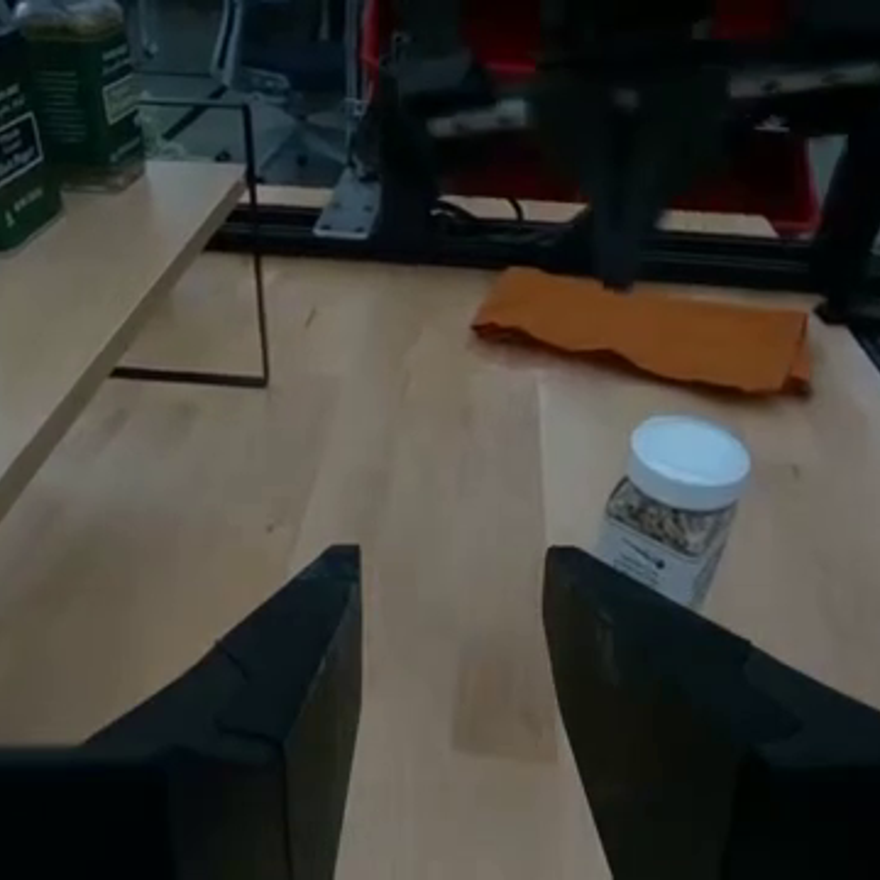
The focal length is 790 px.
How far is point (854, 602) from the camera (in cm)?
39.0
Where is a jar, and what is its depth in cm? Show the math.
Position in the image: (675, 497)
Opposite edges: (618, 484), (730, 526)
Size in the image = √((730 - 618)² + (526 - 484)²) = 120 px
Actual size ≈ 4.4 cm
Distance from the camera = focal length × actual size / size in the image = 790 × 4.4 / 120 = 29.0 cm
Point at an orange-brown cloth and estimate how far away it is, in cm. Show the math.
Position in the image: (697, 341)
Opposite edges: (482, 307), (806, 356)
Size in the image = √((806 - 482)² + (356 - 307)²) = 328 px
Actual size ≈ 23.8 cm
Distance from the camera = focal length × actual size / size in the image = 790 × 23.8 / 328 = 57.3 cm
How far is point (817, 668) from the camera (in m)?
0.356
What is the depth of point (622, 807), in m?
0.080
